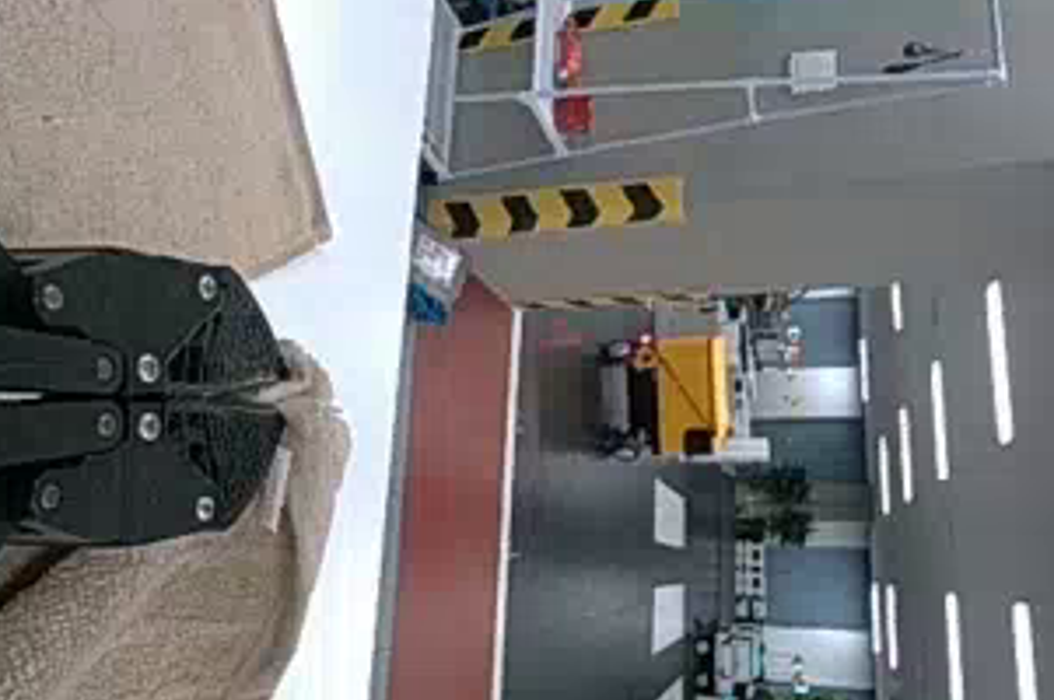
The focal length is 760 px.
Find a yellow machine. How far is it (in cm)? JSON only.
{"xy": [667, 400], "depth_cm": 459.7}
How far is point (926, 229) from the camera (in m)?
2.224
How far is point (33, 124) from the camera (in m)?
0.264
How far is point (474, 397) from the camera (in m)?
2.841
